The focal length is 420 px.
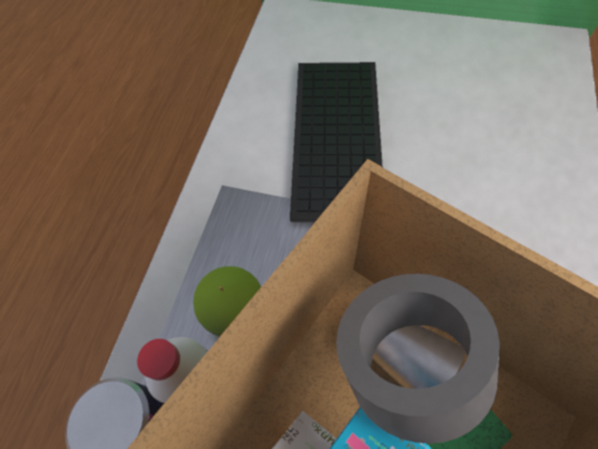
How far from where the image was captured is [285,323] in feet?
1.26

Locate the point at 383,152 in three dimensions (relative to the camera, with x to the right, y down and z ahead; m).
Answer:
(0.127, -0.109, 0.626)

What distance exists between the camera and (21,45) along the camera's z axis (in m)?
1.90

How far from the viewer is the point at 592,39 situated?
1738 millimetres

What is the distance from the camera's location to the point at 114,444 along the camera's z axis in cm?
35.6

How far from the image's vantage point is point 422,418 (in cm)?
25.8

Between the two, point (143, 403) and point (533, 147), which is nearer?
point (143, 403)

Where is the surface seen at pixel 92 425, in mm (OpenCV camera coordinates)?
(-181, 175, 364)

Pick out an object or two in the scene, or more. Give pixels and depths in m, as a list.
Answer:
- keyboard (332, 132): 0.625 m
- cup (419, 357): 0.414 m

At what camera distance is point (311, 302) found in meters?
0.43

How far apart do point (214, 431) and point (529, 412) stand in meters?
0.33

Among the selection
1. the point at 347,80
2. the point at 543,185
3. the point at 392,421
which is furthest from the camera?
the point at 347,80

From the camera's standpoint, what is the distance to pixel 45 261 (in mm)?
1371

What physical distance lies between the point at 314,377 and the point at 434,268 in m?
0.19

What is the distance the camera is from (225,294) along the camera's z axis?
0.45 m

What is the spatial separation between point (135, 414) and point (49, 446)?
1002mm

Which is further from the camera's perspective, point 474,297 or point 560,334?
point 560,334

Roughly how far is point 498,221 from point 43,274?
1359 mm
